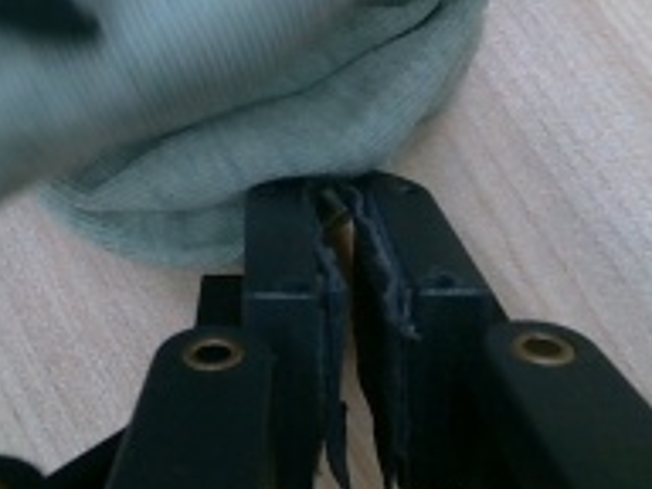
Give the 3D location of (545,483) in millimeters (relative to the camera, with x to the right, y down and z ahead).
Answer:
(14, 15, 49)

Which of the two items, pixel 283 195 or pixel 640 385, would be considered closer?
pixel 283 195

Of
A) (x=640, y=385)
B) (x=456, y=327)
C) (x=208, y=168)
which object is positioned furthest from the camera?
(x=640, y=385)

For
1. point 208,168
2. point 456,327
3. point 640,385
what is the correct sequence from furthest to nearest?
point 640,385 → point 208,168 → point 456,327

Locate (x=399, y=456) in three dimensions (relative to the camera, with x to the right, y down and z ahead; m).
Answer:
(0.006, 0.018, 0.067)

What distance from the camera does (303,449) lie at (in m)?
0.063

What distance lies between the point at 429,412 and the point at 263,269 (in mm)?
19

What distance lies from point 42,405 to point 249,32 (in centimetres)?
7.2

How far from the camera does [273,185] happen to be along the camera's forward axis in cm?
8.4

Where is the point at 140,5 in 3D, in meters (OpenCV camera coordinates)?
(-0.016, -0.021, 0.062)

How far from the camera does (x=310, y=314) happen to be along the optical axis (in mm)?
62

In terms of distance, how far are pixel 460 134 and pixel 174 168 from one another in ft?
0.165

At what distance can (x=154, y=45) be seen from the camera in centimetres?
6.3

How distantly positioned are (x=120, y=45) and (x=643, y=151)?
85 millimetres

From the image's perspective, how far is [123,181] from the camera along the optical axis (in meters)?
0.092

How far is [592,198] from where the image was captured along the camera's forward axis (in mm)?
114

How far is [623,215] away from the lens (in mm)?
114

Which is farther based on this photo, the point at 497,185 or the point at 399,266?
the point at 497,185

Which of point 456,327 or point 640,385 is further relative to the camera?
point 640,385

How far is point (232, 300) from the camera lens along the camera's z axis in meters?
0.078

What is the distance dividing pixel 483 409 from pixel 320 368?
14mm

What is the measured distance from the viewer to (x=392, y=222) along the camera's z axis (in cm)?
7.6
